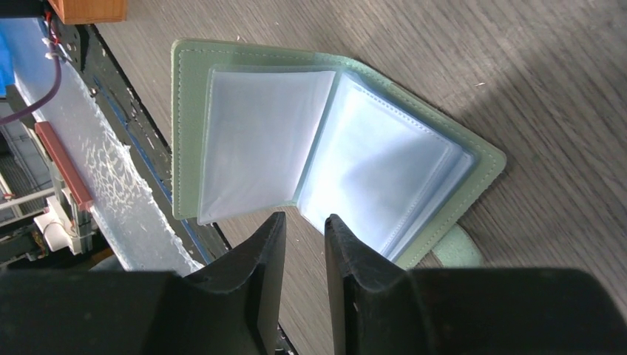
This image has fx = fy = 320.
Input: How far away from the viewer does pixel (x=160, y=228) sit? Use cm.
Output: 44.0 centimeters.
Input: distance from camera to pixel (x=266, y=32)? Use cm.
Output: 18.2 centimeters.
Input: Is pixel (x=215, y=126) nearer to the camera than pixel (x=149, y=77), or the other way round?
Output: Pixel (x=215, y=126).
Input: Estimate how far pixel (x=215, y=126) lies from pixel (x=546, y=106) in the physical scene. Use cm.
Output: 12.5 centimeters.
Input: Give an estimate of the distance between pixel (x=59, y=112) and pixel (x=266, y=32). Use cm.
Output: 60.5 centimeters.
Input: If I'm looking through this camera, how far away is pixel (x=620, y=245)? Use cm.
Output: 11.1 centimeters.
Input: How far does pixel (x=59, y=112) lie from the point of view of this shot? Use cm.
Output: 59.1 centimeters.
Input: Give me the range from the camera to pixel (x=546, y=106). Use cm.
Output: 11.0 centimeters.
